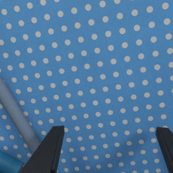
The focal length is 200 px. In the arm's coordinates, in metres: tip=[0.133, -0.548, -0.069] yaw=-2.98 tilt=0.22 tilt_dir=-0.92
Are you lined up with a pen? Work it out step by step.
Pen: at (13, 109)
Spot straight below the gripper: (110, 121)
Gap right in the picture ~ -0.070 m
Gap up in the picture ~ 0.010 m
Picture right, in the arm's axes = (cos(yaw), sin(yaw)) = (cos(-2.98), sin(-2.98)) = (-0.987, -0.161)
Picture up, in the arm's axes = (-sin(yaw), cos(yaw)) = (0.161, -0.987)
Move = gap right * picture right + gap up * picture up = -0.070 * (-0.987, -0.161) + 0.010 * (0.161, -0.987) = (0.071, 0.001) m
Target = tip + move = (0.133, -0.548) + (0.071, 0.001) = (0.204, -0.547) m
Length of the move = sqrt(0.071**2 + 0.001**2) = 0.071 m
Lined up (within 0.02 m)? 0.071 >= 0.02, so no
